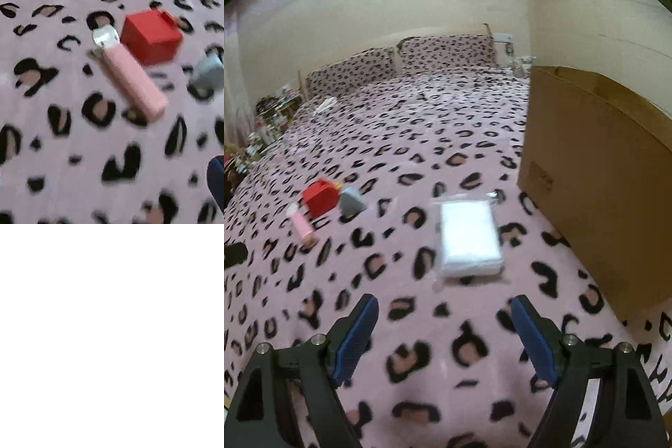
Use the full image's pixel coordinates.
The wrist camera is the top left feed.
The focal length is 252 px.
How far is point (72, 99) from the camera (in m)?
0.242
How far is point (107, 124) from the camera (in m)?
0.231
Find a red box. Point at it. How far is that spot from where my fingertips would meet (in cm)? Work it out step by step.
Where the fingertips would meet: at (102, 150), depth ~ 13.1 cm
Red box: at (152, 41), depth ~ 24.7 cm
Ahead = object depth - fingertip depth = 24.7 - 13.1 = 11.6 cm
Right of the fingertips ~ 4.9 cm
Down from the fingertips ~ -7.8 cm
Total distance = sqrt(ahead**2 + right**2 + down**2) = sqrt(11.6**2 + 4.9**2 + (-7.8)**2) = 14.8 cm
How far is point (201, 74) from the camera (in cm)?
25.3
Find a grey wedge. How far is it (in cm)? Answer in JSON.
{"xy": [207, 74], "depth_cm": 25.1}
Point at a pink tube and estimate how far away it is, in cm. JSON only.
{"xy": [131, 78], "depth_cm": 23.6}
